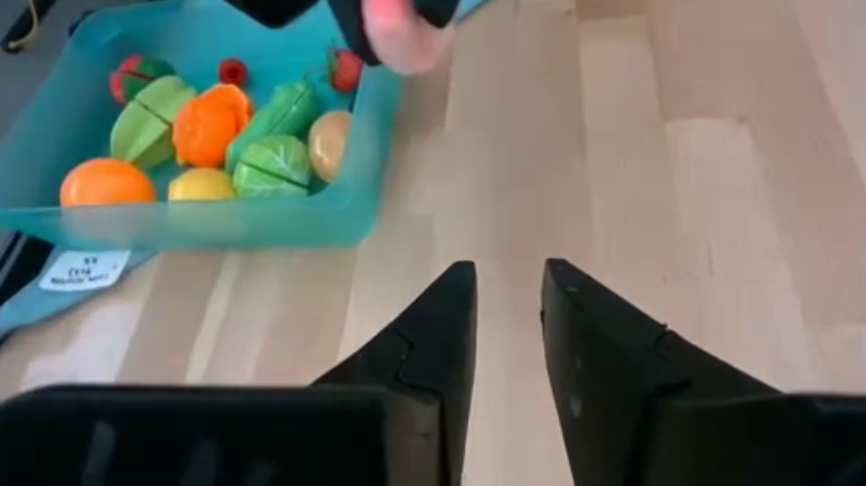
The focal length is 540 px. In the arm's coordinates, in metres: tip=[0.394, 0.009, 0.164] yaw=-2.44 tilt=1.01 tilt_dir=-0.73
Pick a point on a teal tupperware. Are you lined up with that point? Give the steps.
Teal tupperware: at (190, 32)
Where the gripper would land, going straight down: (565, 454)
Gap right in the image ≈ -0.255 m
Gap up in the image ≈ 0.304 m
Image right, in the arm's axes = (cos(yaw), sin(yaw)) = (cos(-2.44), sin(-2.44)) = (-0.764, -0.645)
Image up, in the arm's axes = (-sin(yaw), cos(yaw)) = (0.645, -0.764)
Move = gap right × image right + gap up × image up = -0.255 × (-0.764, -0.645) + 0.304 × (0.645, -0.764) = (0.391, -0.068) m
Goal = tip + move = (0.394, 0.009) + (0.391, -0.068) = (0.785, -0.059) m
Distance to move = √(0.391² + (-0.068)²) = 0.397 m
Lined up (within 0.02 m)? 0.397 ≥ 0.02, so no
